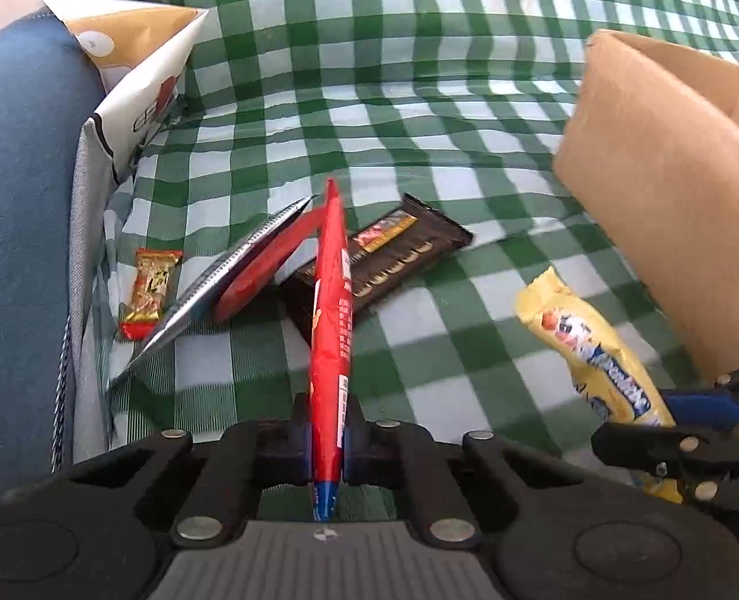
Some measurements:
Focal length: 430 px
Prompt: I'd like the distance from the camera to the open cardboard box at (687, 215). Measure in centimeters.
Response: 20.7 centimeters, roughly.

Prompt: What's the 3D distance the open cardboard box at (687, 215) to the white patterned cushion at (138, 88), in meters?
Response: Somewhere around 0.360 meters.

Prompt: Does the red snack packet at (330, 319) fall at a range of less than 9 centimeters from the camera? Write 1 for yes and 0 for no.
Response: 0

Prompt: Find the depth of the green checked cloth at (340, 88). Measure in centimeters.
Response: Roughly 40.8 centimeters from the viewpoint.

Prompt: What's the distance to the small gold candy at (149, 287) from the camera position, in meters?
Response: 0.234 meters or so.

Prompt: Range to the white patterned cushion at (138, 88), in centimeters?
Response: Approximately 23.0 centimeters.

